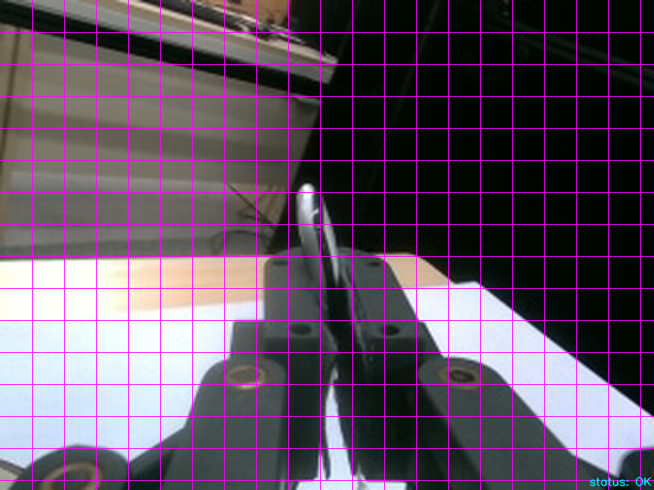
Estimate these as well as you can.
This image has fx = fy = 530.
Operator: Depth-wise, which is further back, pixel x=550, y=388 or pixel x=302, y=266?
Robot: pixel x=550, y=388
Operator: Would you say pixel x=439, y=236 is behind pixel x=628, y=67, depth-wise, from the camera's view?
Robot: yes
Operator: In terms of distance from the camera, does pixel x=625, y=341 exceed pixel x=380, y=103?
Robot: no
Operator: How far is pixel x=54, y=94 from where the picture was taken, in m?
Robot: 1.28
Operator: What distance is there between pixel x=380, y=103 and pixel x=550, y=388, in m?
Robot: 1.07
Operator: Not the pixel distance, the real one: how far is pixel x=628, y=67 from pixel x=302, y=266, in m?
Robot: 1.33
